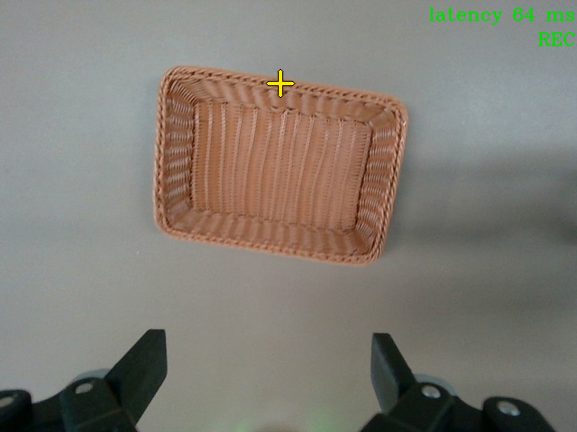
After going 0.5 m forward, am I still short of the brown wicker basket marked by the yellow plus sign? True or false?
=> False.
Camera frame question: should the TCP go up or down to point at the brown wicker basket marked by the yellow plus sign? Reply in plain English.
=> Move up in the image.
